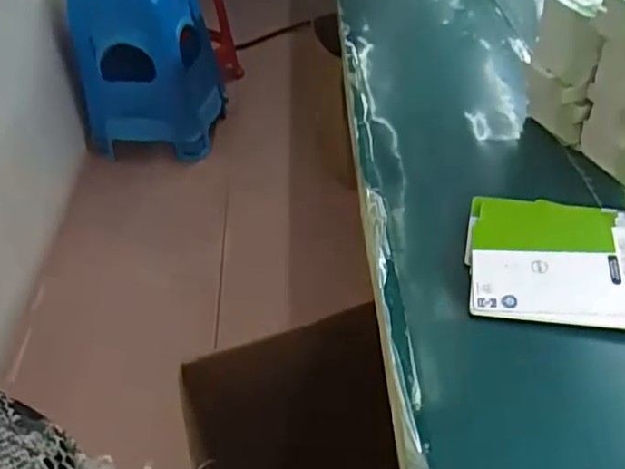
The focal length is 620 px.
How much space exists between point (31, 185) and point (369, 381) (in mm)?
1259

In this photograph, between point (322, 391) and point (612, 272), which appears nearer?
point (612, 272)

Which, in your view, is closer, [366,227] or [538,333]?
[538,333]

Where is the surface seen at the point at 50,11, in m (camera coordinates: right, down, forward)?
(-0.816, -0.695, 2.082)

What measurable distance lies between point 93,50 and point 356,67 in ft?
3.91

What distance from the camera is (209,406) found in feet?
3.14

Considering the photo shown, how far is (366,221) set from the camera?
0.70m

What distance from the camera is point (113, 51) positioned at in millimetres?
1844

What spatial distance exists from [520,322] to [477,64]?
1.961 ft

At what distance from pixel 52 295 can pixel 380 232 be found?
2052mm

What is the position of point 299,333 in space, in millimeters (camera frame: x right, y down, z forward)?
(-18, 146, 912)

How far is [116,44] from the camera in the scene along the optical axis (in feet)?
6.04

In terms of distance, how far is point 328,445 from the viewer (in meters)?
0.95

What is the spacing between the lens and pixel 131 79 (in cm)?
179.6

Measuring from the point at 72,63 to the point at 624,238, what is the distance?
74.51 inches

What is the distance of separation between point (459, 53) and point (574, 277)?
585 mm

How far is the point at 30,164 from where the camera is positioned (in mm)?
1754

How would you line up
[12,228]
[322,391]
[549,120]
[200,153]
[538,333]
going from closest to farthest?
[538,333] → [549,120] → [322,391] → [12,228] → [200,153]

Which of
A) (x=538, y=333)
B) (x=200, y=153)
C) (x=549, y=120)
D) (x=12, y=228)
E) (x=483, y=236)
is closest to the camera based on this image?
(x=538, y=333)

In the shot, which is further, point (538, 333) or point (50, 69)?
point (50, 69)

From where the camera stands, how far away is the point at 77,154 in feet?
7.18

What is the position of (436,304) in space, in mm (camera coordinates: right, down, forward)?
(118, 66, 582)

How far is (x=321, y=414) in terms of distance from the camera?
3.085 ft
